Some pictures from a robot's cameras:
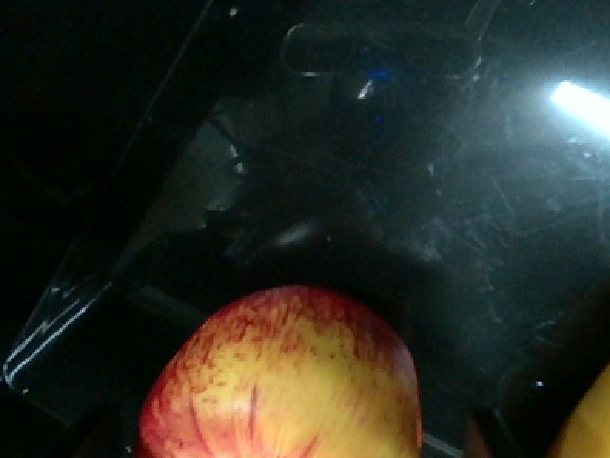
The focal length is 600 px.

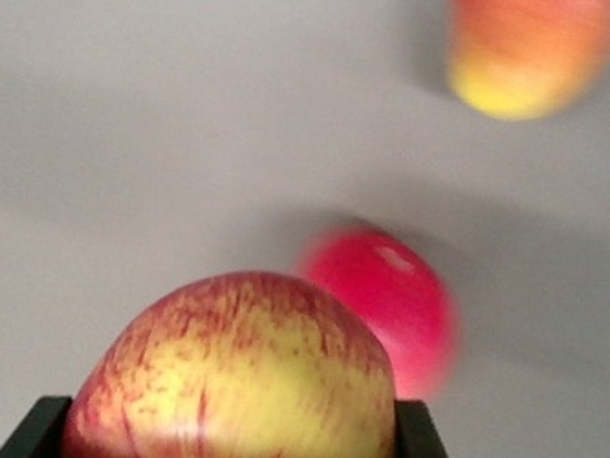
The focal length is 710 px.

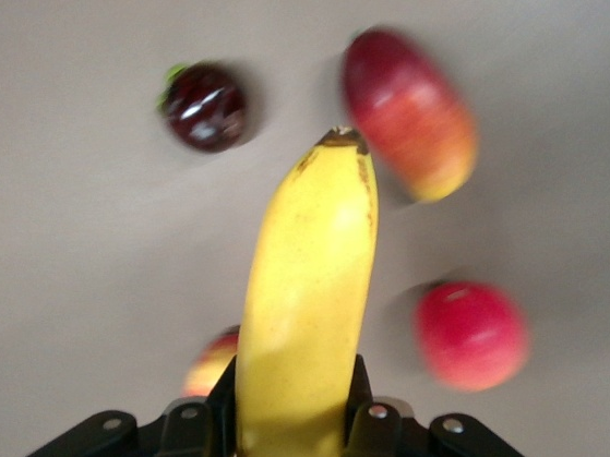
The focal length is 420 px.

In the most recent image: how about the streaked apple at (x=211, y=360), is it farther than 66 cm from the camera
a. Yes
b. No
b
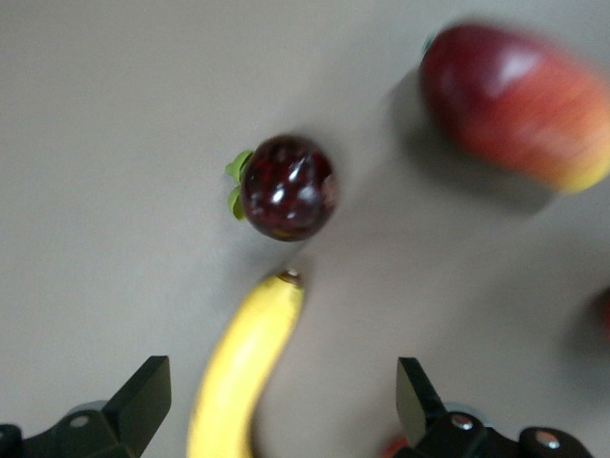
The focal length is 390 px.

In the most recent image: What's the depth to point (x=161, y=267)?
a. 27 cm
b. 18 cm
a
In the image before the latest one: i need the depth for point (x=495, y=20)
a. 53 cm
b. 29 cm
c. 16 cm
b
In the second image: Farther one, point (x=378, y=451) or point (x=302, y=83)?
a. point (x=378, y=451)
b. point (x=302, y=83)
b
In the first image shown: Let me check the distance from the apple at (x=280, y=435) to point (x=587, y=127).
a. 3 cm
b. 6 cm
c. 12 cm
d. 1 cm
c
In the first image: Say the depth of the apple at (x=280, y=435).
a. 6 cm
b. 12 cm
b
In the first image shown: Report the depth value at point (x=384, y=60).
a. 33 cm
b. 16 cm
b
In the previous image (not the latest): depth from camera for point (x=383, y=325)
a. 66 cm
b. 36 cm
b
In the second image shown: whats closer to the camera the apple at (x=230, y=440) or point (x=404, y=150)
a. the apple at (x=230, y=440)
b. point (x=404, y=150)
a
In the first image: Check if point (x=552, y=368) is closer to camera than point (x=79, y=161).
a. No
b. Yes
a
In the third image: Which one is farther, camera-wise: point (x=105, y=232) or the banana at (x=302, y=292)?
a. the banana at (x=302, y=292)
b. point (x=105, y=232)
b
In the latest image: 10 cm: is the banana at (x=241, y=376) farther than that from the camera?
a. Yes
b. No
a
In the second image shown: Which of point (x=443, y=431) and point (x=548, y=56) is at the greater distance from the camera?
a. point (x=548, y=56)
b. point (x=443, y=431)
b
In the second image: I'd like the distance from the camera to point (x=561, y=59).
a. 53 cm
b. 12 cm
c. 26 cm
c
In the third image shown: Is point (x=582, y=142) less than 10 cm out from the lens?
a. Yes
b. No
b
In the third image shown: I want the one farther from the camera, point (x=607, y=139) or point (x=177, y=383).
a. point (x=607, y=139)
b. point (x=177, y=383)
b
